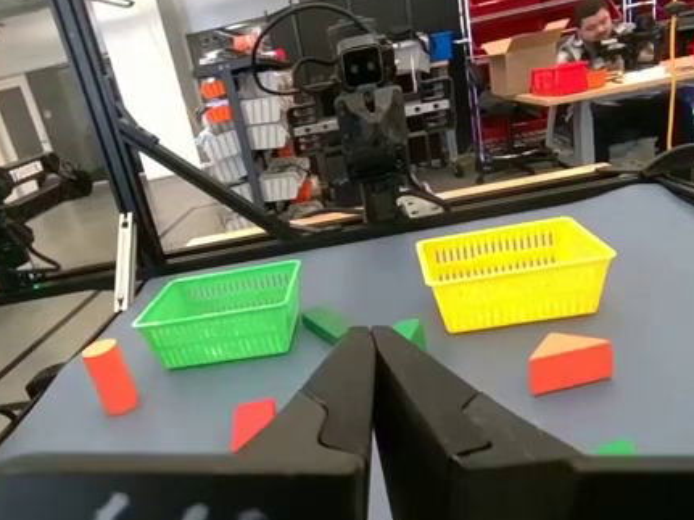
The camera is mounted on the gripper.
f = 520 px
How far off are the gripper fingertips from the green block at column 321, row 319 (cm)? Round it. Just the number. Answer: 40
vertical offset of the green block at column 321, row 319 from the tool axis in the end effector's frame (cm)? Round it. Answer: 18 down
